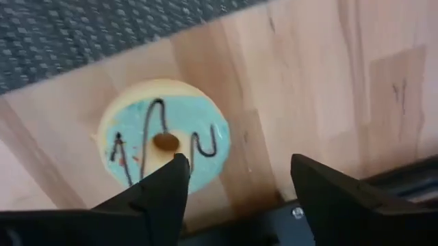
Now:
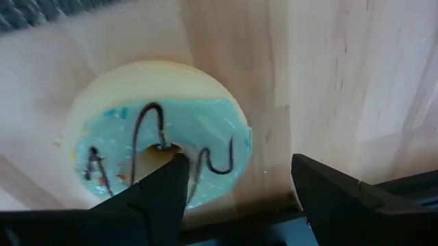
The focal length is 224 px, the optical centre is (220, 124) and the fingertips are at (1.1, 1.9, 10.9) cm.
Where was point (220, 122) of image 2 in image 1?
[203, 112]
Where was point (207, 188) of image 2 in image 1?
[199, 170]
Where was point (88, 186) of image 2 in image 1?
[111, 167]
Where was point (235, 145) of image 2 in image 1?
[216, 131]
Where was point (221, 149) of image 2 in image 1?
[206, 133]
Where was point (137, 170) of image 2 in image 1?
[147, 154]
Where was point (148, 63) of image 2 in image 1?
[153, 80]
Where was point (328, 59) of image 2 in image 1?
[277, 73]
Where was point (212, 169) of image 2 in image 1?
[201, 151]
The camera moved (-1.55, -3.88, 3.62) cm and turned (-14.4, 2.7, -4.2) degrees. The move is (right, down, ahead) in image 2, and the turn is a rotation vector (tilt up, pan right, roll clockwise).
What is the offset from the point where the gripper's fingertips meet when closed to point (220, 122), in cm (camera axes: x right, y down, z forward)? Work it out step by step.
In image 1: (203, 112)
Lens distortion: small
Without the rotation = (203, 112) rotated by (14.4, -2.7, 4.2) degrees = (194, 52)
Parallax in y = 52 - 122 = -70 px
Pixels from centre = 52 - 124 = -72 px
Depth = (focal length * move down - pixels from centre * move ahead) / parallax = (224 * (-3.88) - (-72) * 3.62) / (-70) = (-869.12 - (-260.64)) / (-70) = -608.48 / (-70) = 8.7 cm
Right of the camera = (x - centre x) * depth / focal length = (220 - 220) * 8.7 / 224 = 0.0 cm
Down from the camera = (y - centre y) * depth / focal length = (122 - 124) * 8.7 / 224 = -0.1 cm
Offset = (right, down, depth) - fingertips = (0.0, -0.1, 8.7) - (1.1, 1.9, 10.9) = (-1.1, -2.0, -2.2) cm
Would the fingertips close on that exact spot? no
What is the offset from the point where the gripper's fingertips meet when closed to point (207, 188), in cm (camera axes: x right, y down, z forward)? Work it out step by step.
In image 1: (199, 170)
Lens distortion: small
Without the rotation = (199, 170) rotated by (14.4, -2.7, 4.2) degrees = (188, 111)
Parallax in y = 111 - 188 = -77 px
Pixels from centre = 111 - 124 = -13 px
Depth = (focal length * move down - pixels from centre * move ahead) / parallax = (224 * (-3.88) - (-13) * 3.62) / (-77) = (-869.12 - (-47.06)) / (-77) = -822.06 / (-77) = 10.7 cm
Right of the camera = (x - centre x) * depth / focal length = (207 - 220) * 10.7 / 224 = -0.6 cm
Down from the camera = (y - centre y) * depth / focal length = (188 - 124) * 10.7 / 224 = 3.1 cm
Offset = (right, down, depth) - fingertips = (-0.6, 3.1, 10.7) - (1.1, 1.9, 10.9) = (-1.7, 1.2, -0.2) cm
Would the fingertips close on that exact spot? maybe
